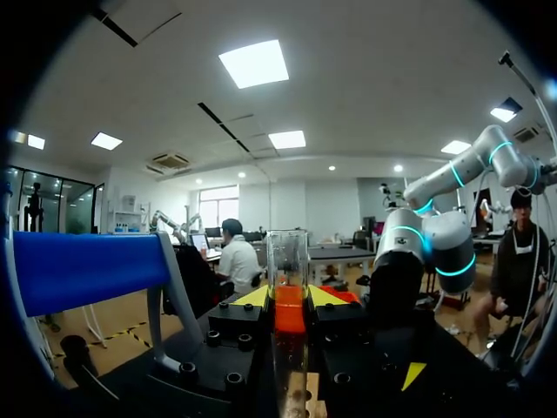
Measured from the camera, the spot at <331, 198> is 518.0 cm away.
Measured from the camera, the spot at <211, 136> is 274.1 cm away.
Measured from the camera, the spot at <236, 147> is 329.4 cm away.
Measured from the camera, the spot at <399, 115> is 208.2 cm away.
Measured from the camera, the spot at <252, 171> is 455.2 cm away.
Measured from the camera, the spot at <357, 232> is 459.5 cm away.
